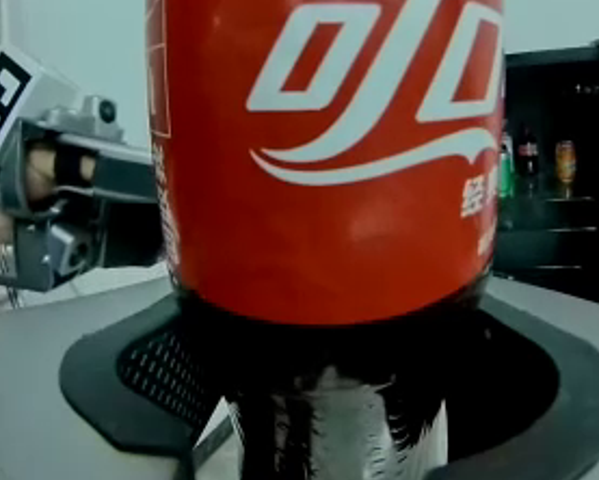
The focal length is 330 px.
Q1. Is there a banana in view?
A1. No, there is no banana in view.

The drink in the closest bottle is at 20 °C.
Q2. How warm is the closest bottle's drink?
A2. 20 °C

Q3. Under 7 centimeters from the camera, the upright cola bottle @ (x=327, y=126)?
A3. yes

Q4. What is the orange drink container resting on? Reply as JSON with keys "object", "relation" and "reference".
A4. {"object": "orange drink container", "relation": "on", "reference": "dark shelf"}

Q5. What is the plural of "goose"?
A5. The plural of "goose" is "geese".

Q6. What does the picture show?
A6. A close view of a drink bottle with a red label and white lettering between dark gripper parts, with a robotic device on the left and dark shelves holding drinks on the right.

